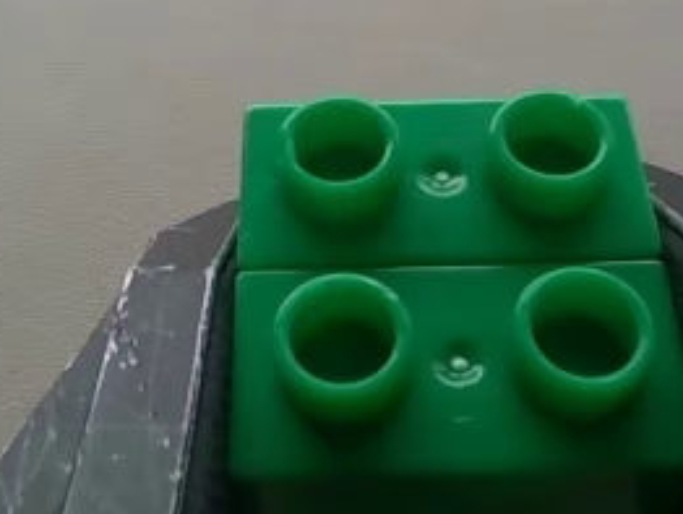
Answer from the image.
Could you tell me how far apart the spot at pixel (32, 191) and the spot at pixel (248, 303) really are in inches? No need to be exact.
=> Just about 2 inches.
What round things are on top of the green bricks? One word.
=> Studs
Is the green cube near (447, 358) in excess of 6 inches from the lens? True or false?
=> false
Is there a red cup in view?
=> No, there is no red cup in view.
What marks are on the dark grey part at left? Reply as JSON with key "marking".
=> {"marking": "white scratches"}
